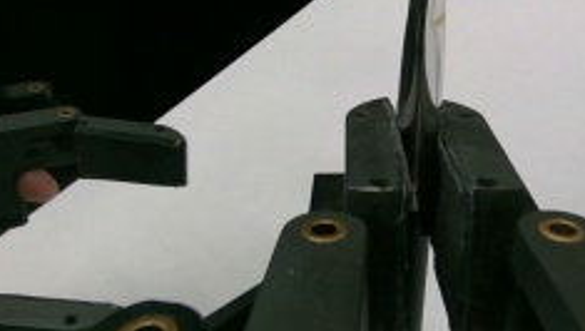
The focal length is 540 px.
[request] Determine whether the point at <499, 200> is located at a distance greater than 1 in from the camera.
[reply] yes
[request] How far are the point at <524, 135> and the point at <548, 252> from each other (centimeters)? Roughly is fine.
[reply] 26 cm
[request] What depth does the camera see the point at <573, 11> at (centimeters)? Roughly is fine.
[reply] 36 cm
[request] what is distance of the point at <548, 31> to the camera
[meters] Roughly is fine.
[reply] 0.36 m
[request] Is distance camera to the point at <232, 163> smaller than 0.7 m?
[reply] yes
